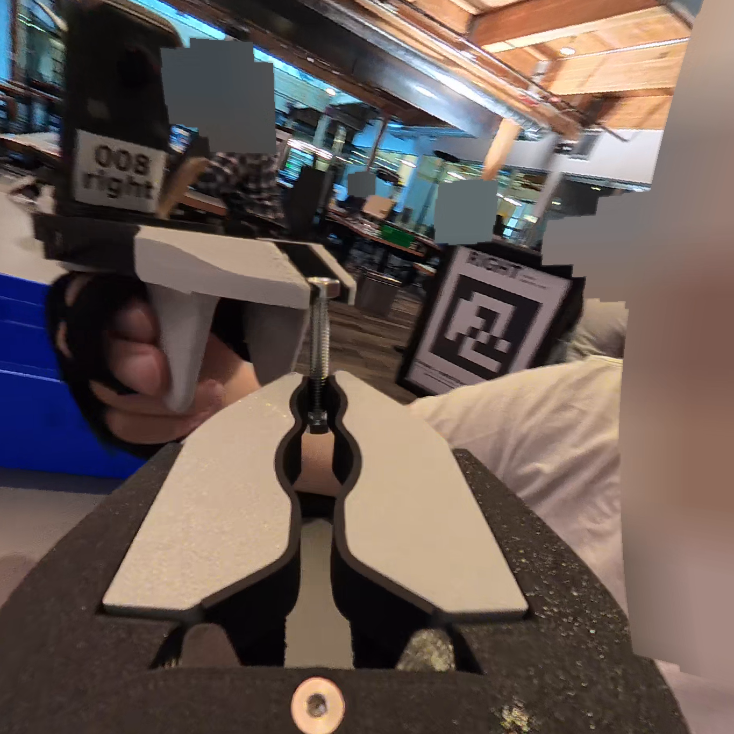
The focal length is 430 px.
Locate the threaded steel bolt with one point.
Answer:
(319,334)

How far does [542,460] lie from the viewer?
0.362 m

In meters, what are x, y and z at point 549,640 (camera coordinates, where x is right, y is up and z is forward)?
(0.025, -0.039, 0.060)

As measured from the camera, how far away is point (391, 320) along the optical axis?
489.2 cm

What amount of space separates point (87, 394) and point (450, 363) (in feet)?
2.348

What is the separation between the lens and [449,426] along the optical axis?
40.4cm

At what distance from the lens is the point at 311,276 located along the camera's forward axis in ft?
0.426

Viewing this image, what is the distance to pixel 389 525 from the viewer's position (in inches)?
2.98

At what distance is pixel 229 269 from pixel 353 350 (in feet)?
10.833

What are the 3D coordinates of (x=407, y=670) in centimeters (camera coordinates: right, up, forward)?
(0.5, -3.8, 5.1)

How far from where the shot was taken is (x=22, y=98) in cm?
456.9

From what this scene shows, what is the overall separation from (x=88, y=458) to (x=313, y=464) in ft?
0.664

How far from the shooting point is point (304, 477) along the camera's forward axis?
408mm

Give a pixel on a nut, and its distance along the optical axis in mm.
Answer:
[317,418], 126 mm

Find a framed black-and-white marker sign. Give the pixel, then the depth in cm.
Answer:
(485, 328), 79.2 cm

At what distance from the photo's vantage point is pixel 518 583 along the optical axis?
6.8 cm
